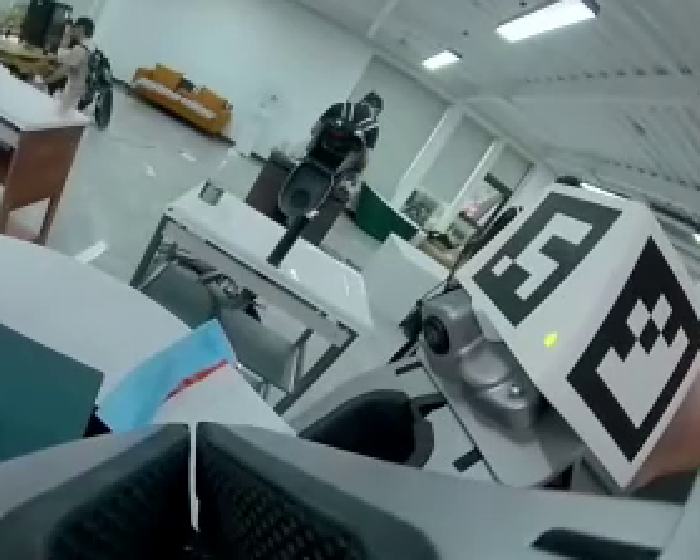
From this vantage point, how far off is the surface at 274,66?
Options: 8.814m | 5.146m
5.146m
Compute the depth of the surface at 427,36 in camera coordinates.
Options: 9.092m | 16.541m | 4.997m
4.997m
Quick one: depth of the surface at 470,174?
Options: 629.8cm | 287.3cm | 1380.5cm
629.8cm
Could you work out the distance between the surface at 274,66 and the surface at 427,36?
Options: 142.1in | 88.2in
88.2in
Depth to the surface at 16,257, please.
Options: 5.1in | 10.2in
10.2in
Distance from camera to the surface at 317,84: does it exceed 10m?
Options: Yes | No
No
